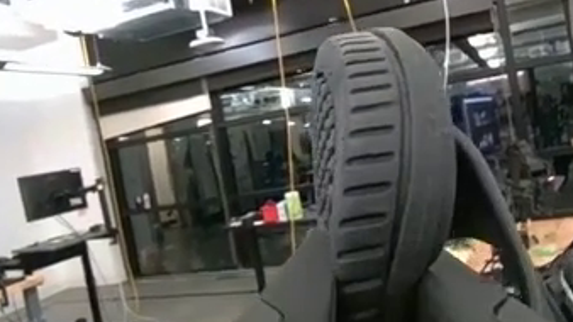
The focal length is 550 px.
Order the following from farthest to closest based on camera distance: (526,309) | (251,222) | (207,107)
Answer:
1. (207,107)
2. (251,222)
3. (526,309)

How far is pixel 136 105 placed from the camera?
18.663 feet

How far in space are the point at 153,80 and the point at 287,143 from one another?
154.0 centimetres

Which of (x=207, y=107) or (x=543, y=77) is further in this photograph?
(x=207, y=107)

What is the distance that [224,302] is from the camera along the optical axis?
4801 millimetres

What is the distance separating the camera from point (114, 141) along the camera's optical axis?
5.839 meters

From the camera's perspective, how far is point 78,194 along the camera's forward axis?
152.80 inches

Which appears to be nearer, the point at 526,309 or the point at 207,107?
the point at 526,309

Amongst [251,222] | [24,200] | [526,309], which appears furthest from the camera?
[251,222]

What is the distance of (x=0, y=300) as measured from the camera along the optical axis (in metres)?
3.331

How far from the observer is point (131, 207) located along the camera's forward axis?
19.261ft

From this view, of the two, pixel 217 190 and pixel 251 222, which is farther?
pixel 217 190

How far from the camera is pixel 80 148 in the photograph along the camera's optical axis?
5.223 meters

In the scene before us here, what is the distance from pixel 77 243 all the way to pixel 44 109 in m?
1.638

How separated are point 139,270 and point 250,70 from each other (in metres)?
2.478

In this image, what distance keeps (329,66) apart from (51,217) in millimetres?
3987

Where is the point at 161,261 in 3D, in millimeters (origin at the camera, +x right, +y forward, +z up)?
(-1288, 5801, -1049)

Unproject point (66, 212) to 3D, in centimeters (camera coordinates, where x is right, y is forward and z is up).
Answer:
(-150.4, 386.5, -35.5)

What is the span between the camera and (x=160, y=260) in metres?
5.808

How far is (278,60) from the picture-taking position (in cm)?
496.4

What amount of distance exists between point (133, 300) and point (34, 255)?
1753 mm

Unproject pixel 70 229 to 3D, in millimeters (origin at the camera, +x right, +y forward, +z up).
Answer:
(-1551, 4046, -494)

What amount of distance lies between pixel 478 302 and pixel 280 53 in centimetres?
497.3
